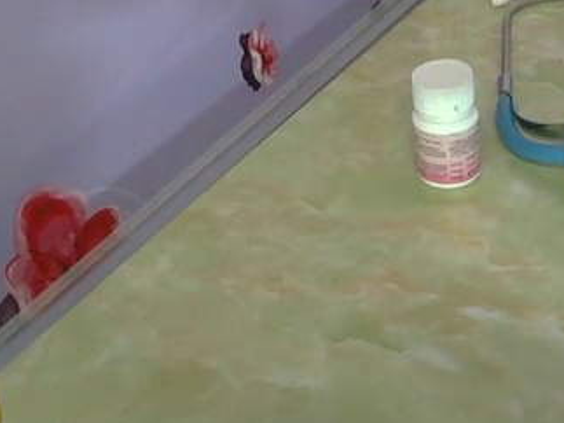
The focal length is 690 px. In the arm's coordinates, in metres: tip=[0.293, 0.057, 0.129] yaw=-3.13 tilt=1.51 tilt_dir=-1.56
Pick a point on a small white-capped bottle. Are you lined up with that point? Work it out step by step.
Small white-capped bottle: at (446, 116)
Going straight down, the gripper lands: below the picture
Gap right in the picture ≈ 0.036 m
Gap up in the picture ≈ 0.178 m
Picture right, in the arm's axes = (cos(yaw), sin(yaw)) = (cos(-3.13), sin(-3.13)) = (-1.000, -0.012)
Picture up, in the arm's axes = (-sin(yaw), cos(yaw)) = (0.012, -1.000)
Move = gap right · picture right + gap up · picture up = 0.036 · (-1.000, -0.012) + 0.178 · (0.012, -1.000) = (-0.034, -0.178) m
Target = tip + move = (0.293, 0.057) + (-0.034, -0.178) = (0.259, -0.121) m
Length of the move = √((-0.034)² + (-0.178)²) = 0.181 m
Lined up (within 0.02 m)? 0.181 ≥ 0.02, so no
